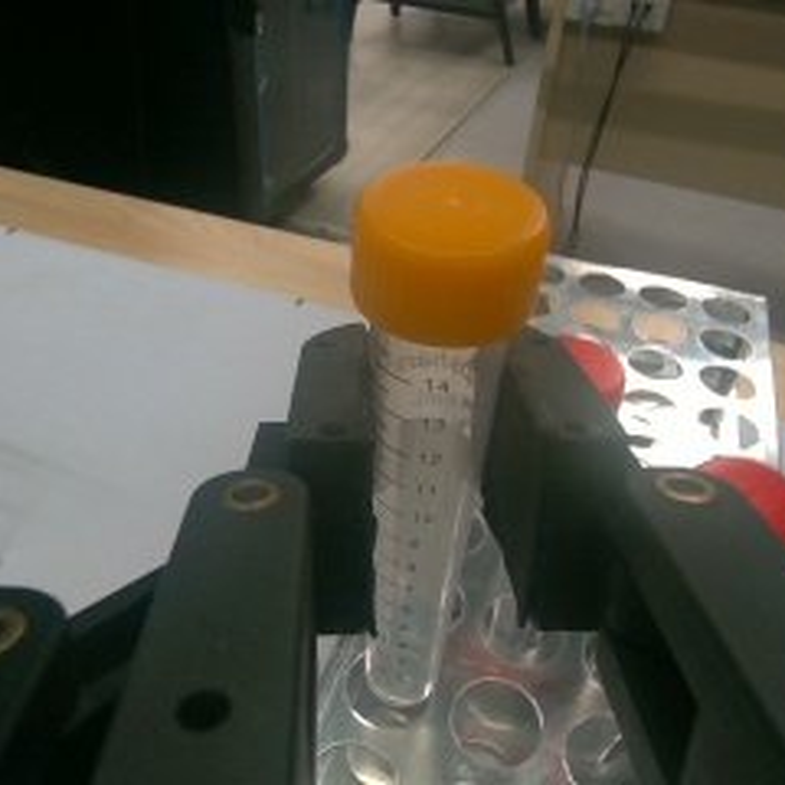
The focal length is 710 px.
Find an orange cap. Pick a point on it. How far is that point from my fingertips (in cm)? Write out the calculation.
Where the fingertips would meet: pixel (432, 433), depth ≈ 11.2 cm
Orange cap: pixel (449, 224), depth ≈ 6.6 cm
Ahead = object depth − fingertip depth = 6.6 − 11.2 = -4.6 cm
Right of the fingertips ≈ -0.2 cm
Down from the fingertips ≈ -2.2 cm
Distance = √(ahead² + right² + down²) = √((-4.6)² + (-0.2)² + (-2.2)²) = 5.1 cm
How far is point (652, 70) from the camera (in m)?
1.27
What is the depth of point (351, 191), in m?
2.08
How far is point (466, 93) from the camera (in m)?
2.84
